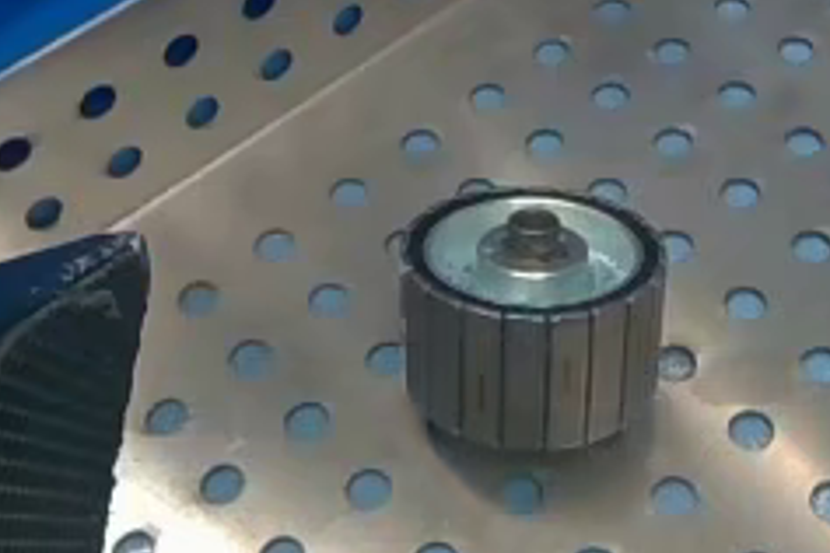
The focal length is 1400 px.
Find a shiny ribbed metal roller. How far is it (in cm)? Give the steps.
Location: (527, 288)
Endpoints: (404, 320), (660, 320)
Size in pixels = 660 − 404 = 256 px
Real size ≈ 3.8 cm
Depth = focal length × real size / size in pixels = 1400 × 3.8 / 256 = 20.8 cm
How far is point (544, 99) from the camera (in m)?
0.260
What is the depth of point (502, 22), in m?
0.275
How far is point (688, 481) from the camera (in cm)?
21.0
